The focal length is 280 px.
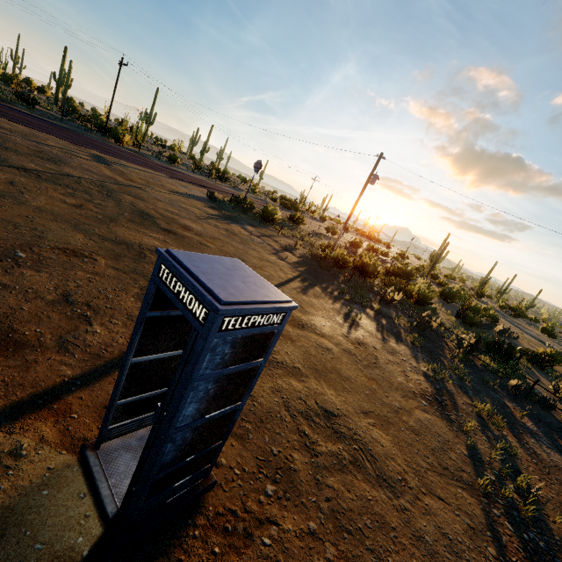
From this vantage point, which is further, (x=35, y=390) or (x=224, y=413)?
(x=35, y=390)

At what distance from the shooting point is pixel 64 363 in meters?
4.27

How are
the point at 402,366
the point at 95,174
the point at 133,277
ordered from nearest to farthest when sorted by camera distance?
the point at 133,277
the point at 402,366
the point at 95,174

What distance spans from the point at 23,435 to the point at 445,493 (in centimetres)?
672

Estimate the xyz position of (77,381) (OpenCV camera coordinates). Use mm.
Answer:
(-2970, 1469, 4105)

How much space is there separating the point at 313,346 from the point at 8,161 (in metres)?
13.9

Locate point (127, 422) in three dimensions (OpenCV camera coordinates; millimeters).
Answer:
(-1866, 1727, 3422)

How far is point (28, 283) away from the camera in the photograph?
215 inches

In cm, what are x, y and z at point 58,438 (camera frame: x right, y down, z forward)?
(-262, 185, 331)

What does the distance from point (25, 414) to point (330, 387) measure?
558 cm

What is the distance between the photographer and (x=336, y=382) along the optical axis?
7.18 meters

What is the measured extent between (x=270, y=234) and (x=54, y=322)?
58.2ft

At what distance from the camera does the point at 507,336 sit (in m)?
26.0

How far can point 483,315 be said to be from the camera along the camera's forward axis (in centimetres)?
3020

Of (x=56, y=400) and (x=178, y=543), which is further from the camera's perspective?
(x=56, y=400)

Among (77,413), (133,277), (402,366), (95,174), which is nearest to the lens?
(77,413)

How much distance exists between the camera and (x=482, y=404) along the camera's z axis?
32.7ft

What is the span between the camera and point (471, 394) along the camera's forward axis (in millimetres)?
10297

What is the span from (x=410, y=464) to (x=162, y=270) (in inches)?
237

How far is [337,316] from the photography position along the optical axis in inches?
456

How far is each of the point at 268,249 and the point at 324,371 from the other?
10.7m

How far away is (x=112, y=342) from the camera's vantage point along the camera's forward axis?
5.06 metres

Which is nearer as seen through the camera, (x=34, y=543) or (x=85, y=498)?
(x=34, y=543)
